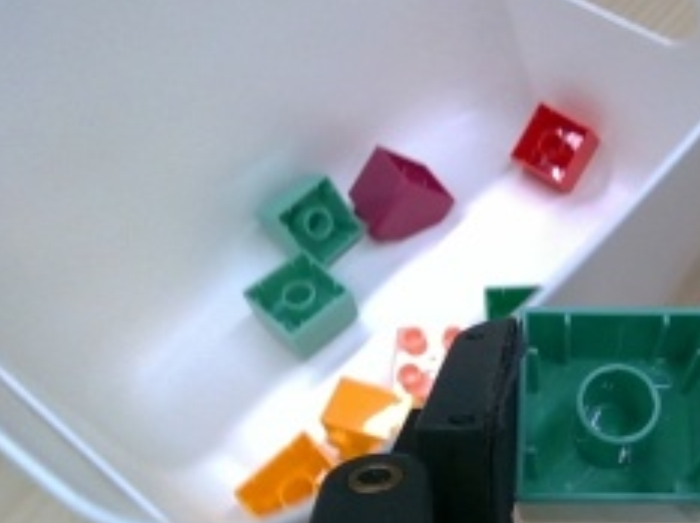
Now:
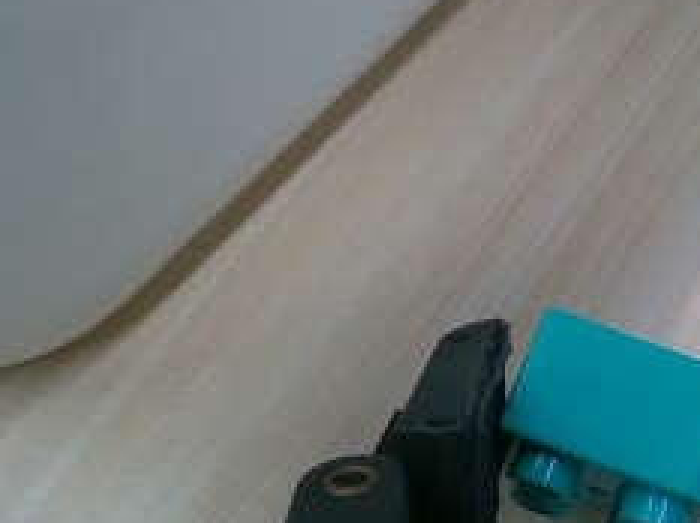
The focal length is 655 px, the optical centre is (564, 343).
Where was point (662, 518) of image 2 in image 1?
moved
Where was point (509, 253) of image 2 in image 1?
out of view
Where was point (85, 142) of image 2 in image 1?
out of view
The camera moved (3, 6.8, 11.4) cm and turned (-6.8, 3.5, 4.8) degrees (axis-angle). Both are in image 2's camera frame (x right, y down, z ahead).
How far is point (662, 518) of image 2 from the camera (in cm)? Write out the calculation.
Match in image 1: it moved, so can't triangulate
Depth by eye ≈ 8.6 cm
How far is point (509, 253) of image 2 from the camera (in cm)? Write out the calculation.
Match in image 1: out of view, so can't triangulate
Depth by eye ≈ 14.4 cm
